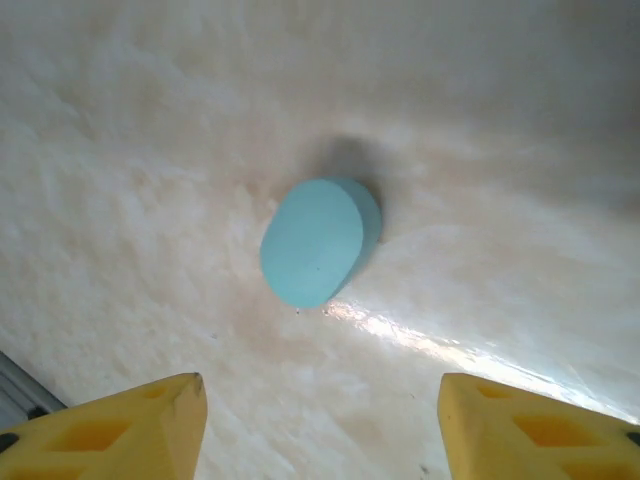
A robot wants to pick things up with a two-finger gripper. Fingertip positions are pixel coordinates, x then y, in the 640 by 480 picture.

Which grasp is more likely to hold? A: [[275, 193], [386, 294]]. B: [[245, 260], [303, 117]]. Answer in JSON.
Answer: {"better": "A", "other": "misses"}

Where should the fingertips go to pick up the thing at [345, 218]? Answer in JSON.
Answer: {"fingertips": [[279, 196], [387, 283]]}

